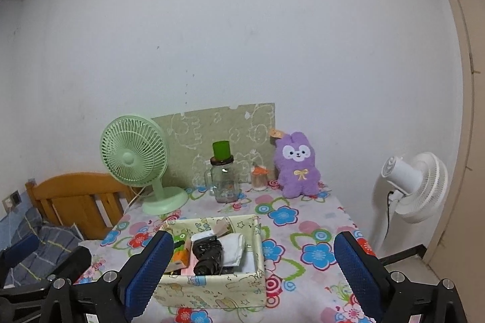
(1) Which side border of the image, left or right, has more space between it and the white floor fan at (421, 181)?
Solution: left
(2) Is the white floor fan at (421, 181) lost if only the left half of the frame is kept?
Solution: yes
